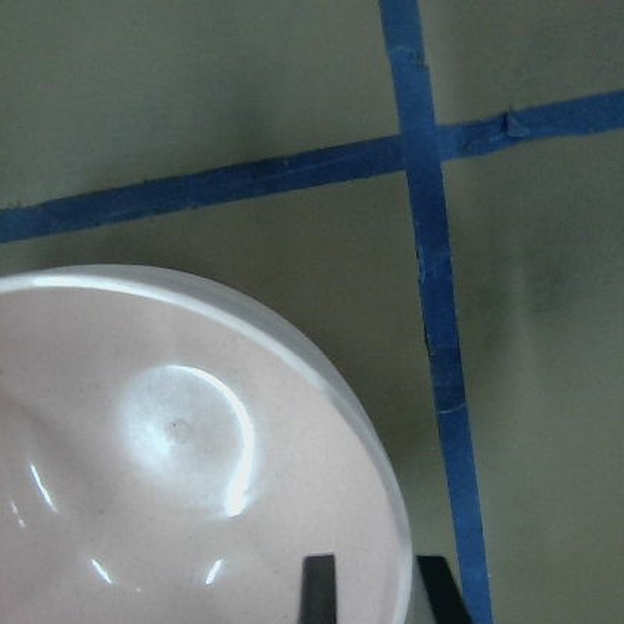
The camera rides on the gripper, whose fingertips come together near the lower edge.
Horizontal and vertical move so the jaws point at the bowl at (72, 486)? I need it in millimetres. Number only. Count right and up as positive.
-92, 12
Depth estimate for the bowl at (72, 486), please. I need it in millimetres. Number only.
215
